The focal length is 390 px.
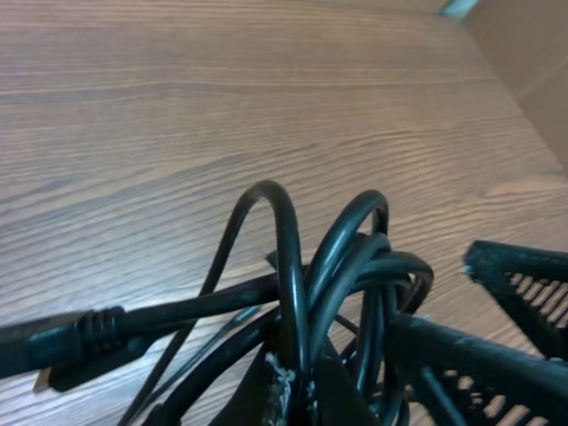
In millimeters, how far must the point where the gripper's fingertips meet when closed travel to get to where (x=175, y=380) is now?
241

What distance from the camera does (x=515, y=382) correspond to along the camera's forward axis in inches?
3.89

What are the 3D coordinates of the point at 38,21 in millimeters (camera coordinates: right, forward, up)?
(-248, 400, 193)

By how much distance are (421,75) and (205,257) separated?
1.598 ft

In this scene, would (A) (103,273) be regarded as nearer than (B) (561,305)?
No

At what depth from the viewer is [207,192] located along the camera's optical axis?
15.08 inches

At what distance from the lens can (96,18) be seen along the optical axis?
0.429 meters

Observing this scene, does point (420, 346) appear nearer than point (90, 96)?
Yes

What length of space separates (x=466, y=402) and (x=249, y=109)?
394 millimetres

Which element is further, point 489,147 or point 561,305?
point 489,147

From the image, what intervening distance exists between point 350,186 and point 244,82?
180 mm

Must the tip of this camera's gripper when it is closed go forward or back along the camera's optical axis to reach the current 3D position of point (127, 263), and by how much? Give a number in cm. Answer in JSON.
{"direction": "forward", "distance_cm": 23.1}

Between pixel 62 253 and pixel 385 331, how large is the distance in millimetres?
277

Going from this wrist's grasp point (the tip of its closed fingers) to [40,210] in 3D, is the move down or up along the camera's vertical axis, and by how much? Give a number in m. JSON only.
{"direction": "up", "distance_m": 0.036}

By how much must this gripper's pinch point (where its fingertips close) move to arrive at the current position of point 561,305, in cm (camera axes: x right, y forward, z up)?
(13.2, 8.4, -1.2)

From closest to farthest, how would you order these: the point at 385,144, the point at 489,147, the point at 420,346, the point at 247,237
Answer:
the point at 420,346 < the point at 247,237 < the point at 385,144 < the point at 489,147

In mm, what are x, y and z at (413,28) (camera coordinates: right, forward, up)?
(236, 684, 335)

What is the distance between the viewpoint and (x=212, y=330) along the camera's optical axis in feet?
1.069

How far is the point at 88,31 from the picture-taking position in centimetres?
41.8

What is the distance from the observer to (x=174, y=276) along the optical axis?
0.335 meters

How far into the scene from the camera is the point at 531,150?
0.651 m

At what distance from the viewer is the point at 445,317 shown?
42.0cm

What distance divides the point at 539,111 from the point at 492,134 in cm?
14.5

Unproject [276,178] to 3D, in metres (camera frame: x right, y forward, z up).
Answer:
(-0.008, 0.421, 0.038)

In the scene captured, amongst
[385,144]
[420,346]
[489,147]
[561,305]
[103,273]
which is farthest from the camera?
[489,147]

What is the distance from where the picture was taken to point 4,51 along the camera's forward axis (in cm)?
37.2

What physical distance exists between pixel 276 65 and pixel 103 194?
10.94 inches
